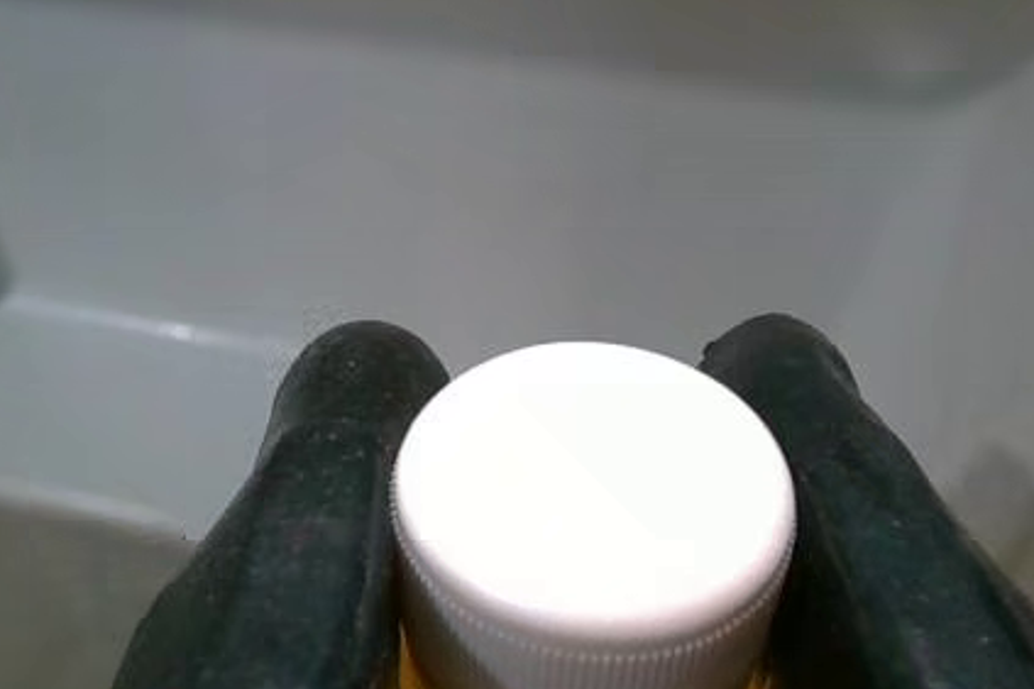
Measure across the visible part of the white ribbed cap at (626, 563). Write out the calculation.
Actual span ≈ 2.5 cm
Opposite edges: (402, 563), (788, 563)
Apparent span = 788 - 402 = 386 px
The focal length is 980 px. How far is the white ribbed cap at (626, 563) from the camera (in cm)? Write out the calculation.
Distance = focal length · actual span / apparent span = 980 · 2.5 / 386 = 6.3 cm
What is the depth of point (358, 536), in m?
0.06
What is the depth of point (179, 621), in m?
0.06
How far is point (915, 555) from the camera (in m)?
0.06
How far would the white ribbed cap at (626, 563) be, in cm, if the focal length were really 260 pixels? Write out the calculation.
Distance = focal length · actual span / apparent span = 260 · 2.5 / 386 = 1.7 cm
